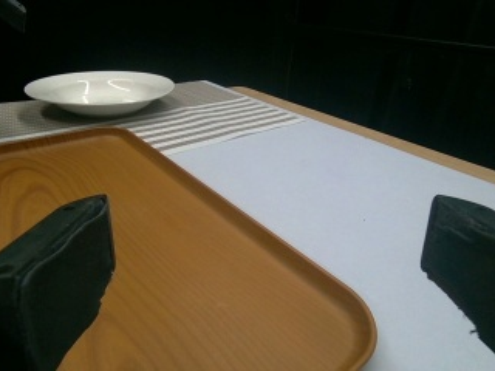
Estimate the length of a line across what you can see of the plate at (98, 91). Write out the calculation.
Physical size ≈ 19.6 cm
Edges: (25, 93), (167, 93)
Size in pixels = 167 - 25 = 142 px
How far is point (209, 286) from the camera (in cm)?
21.1
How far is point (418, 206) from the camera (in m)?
0.320
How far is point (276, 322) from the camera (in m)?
0.191
